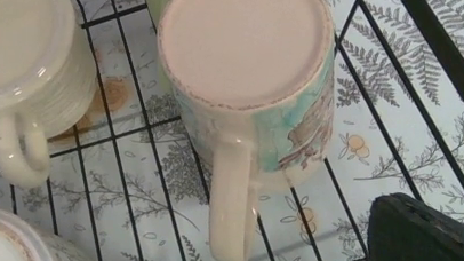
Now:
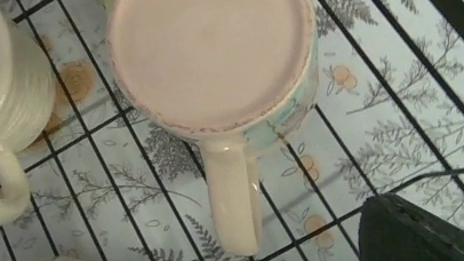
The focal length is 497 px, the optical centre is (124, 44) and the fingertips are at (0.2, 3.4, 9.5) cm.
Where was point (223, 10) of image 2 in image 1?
[258, 18]
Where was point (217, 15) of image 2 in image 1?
[253, 21]
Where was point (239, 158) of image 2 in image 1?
[246, 152]
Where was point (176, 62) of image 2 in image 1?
[211, 50]
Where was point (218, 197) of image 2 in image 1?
[218, 194]
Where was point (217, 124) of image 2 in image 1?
[234, 103]
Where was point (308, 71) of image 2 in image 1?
[318, 77]
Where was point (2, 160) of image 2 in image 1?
[33, 137]
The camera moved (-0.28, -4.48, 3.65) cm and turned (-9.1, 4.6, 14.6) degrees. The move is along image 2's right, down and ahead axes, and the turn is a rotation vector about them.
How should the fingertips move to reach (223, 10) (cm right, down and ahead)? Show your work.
Match in image 1: (258, 18)
Lens distortion: small
Without the rotation = (258, 18) rotated by (9.1, -4.6, -14.6) degrees = (198, -89)
Shift in y = -89 − 10 = -99 px
Pixels from centre = -89 − 44 = -133 px
Depth = (focal length × move down − pixels from centre × move ahead) ÷ shift = (497 × (-4.48) − (-133) × 3.65) ÷ (-99) = (-2226.56 − (-485.45)) ÷ (-99) = -1741.11 ÷ (-99) = 17.6 cm
Right of the camera = (x − centre x) × depth ÷ focal length = (223 − 124) × 17.6 ÷ 497 = 3.5 cm
Down from the camera = (y − centre y) × depth ÷ focal length = (10 − 44) × 17.6 ÷ 497 = -1.2 cm
Offset = (right, down, depth) − fingertips = (3.5, -1.2, 17.6) − (0.2, 3.4, 9.5) = (3.3, -4.6, 8.1) cm
Would closing now pinch that exact spot? no
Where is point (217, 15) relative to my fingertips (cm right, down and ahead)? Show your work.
Match in image 1: (253, 21)
Lens distortion: small
Without the rotation = (253, 21) rotated by (9.1, -4.6, -14.6) degrees = (194, -85)
Shift in y = -85 − 15 = -100 px
Pixels from centre = -85 − 44 = -129 px
Depth = (focal length × move down − pixels from centre × move ahead) ÷ shift = (497 × (-4.48) − (-129) × 3.65) ÷ (-100) = (-2226.56 − (-470.85)) ÷ (-100) = -1755.71 ÷ (-100) = 17.6 cm
Right of the camera = (x − centre x) × depth ÷ focal length = (217 − 124) × 17.6 ÷ 497 = 3.3 cm
Down from the camera = (y − centre y) × depth ÷ focal length = (15 − 44) × 17.6 ÷ 497 = -1.0 cm
Offset = (right, down, depth) − fingertips = (3.3, -1.0, 17.6) − (0.2, 3.4, 9.5) = (3.1, -4.4, 8.1) cm
Would closing now pinch that exact spot? no
